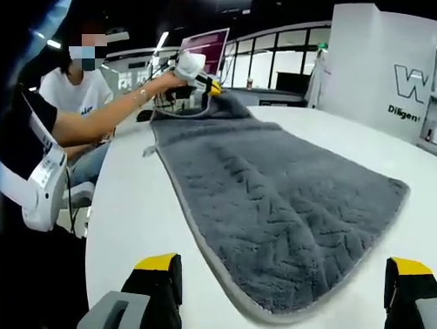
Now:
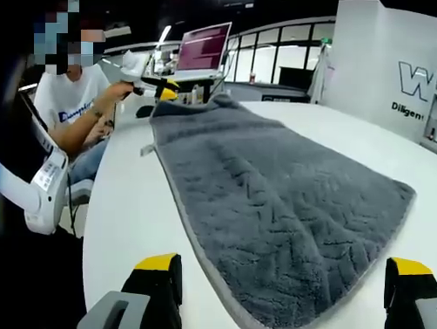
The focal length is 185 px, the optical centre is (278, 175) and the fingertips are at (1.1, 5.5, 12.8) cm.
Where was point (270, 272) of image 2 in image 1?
[268, 259]
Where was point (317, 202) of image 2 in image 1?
[313, 198]
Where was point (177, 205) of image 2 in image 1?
[179, 199]
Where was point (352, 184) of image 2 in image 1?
[348, 181]
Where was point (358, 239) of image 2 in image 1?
[352, 229]
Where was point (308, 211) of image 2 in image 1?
[304, 204]
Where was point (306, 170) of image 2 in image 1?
[303, 169]
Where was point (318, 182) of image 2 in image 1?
[314, 180]
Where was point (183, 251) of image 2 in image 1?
[184, 243]
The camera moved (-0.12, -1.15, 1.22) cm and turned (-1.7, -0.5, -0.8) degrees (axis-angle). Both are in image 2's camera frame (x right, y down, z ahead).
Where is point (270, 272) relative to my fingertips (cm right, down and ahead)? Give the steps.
In image 1: (268, 259)
Lens distortion: too large to triangulate
Estimated depth ≈ 12.5 cm
Right of the camera ≈ -0.6 cm
Down from the camera ≈ 7.3 cm
Offset = (right, down, depth) - fingertips = (-0.6, 7.3, 12.5) - (1.1, 5.5, 12.8) = (-1.7, 1.8, -0.3) cm
Between the fingers? maybe
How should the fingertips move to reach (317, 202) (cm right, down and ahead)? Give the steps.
In image 1: (313, 198)
Lens distortion: too large to triangulate
Estimated depth ≈ 21.1 cm
Right of the camera ≈ 4.6 cm
Down from the camera ≈ 3.2 cm
Offset = (right, down, depth) - fingertips = (4.6, 3.2, 21.1) - (1.1, 5.5, 12.8) = (3.5, -2.3, 8.3) cm
Between the fingers? no
